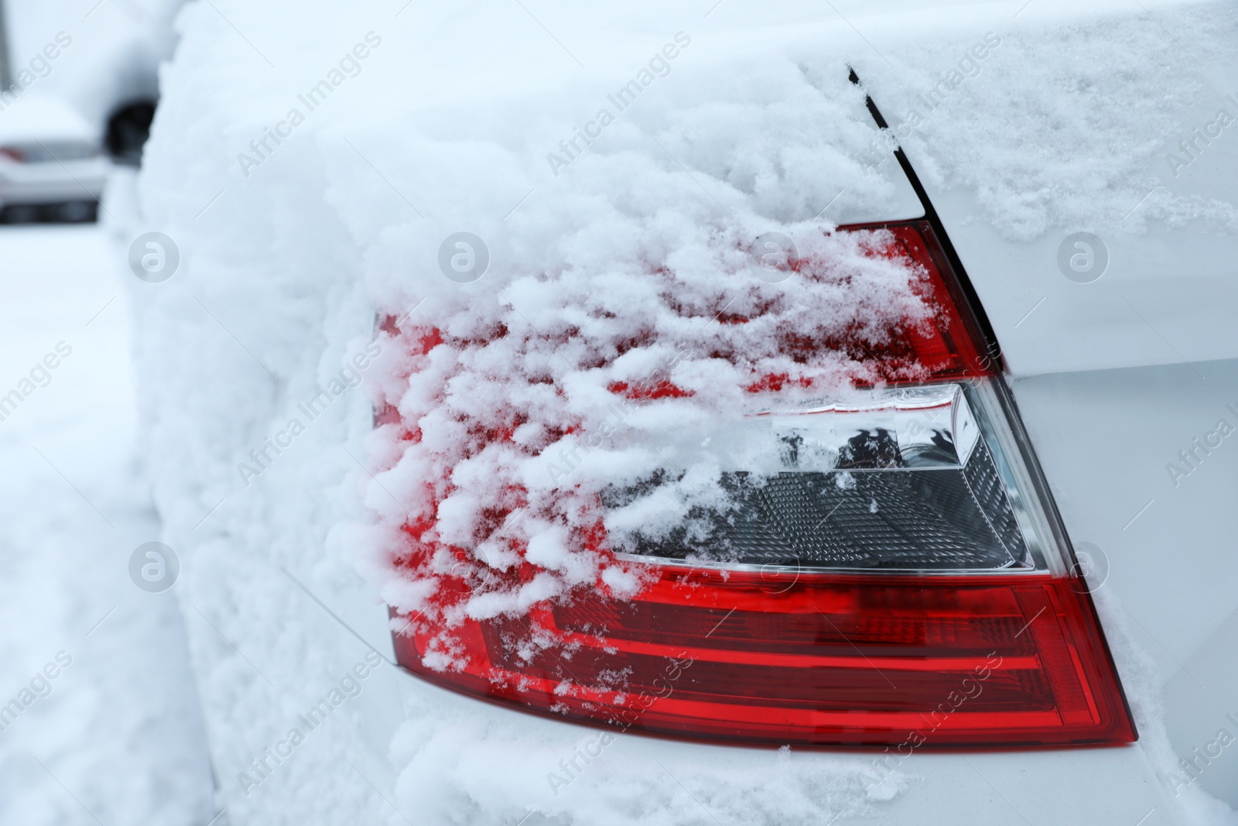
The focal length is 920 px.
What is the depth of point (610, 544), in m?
0.466
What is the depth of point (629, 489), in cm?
46.5
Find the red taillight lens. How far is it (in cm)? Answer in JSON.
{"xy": [820, 575], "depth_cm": 45.3}
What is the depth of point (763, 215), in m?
0.470
